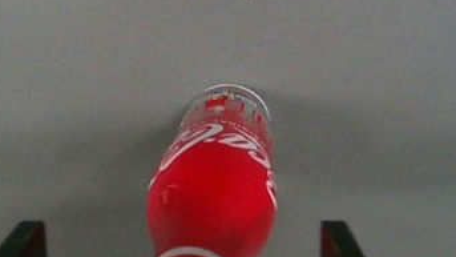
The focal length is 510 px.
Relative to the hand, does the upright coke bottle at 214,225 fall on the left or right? Right.
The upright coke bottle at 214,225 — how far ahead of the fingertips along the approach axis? 1.2 cm.
